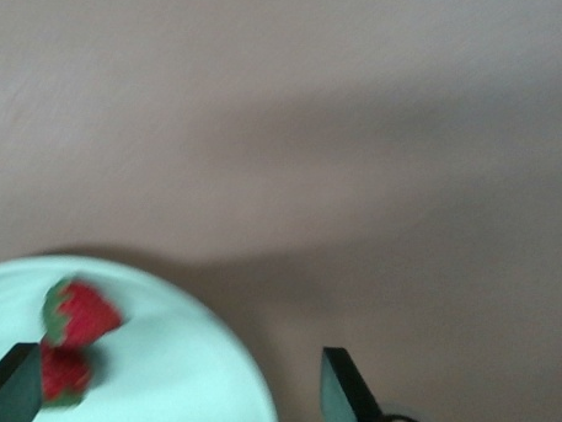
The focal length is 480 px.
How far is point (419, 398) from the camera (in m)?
0.245
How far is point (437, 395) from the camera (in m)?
0.245
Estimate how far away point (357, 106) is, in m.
0.220
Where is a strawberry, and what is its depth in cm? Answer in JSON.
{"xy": [78, 316], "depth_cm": 21.1}
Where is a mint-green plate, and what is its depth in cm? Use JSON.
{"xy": [176, 409], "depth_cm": 24.0}
